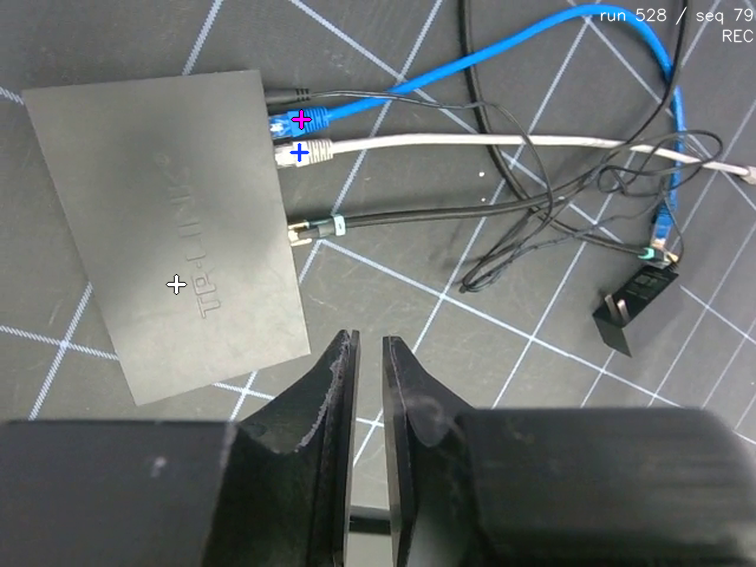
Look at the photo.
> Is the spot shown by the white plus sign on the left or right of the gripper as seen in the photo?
From what I can see, left.
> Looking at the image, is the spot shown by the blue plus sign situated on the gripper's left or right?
Going by the photo, left.
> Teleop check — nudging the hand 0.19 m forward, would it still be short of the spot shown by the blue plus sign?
No.
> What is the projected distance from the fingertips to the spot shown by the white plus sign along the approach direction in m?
0.071 m from the fingertips.
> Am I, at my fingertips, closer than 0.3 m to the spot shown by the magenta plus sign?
Yes.
